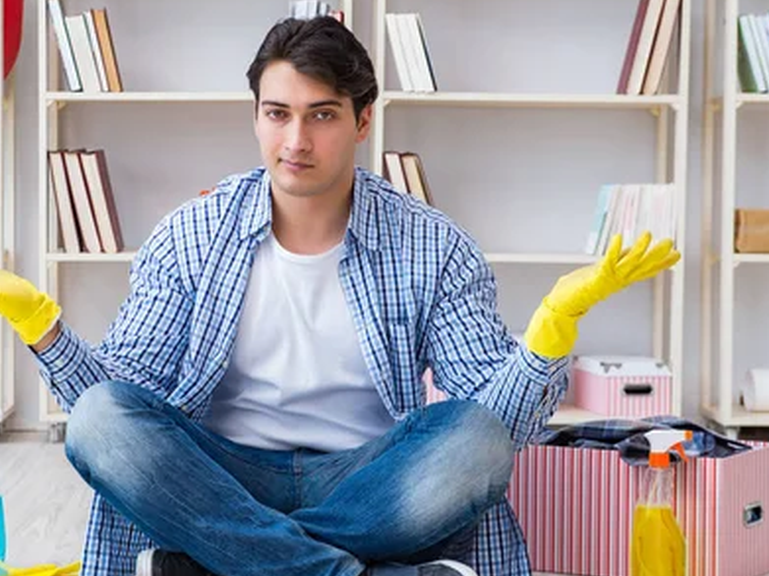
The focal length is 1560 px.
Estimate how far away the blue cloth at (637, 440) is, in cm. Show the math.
Edges: (536, 444), (721, 434)
True size ≈ 30.7 cm
Size in pixels = √((721 - 536)² + (444 - 434)²) = 185 px
Depth = focal length · true size / size in pixels = 1560 · 30.7 / 185 = 258.9 cm
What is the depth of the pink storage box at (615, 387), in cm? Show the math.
Edges: (570, 389), (672, 388)
True size ≈ 26.2 cm
Size in pixels = √((672 - 570)² + (389 - 388)²) = 102 px
Depth = focal length · true size / size in pixels = 1560 · 26.2 / 102 = 400.7 cm
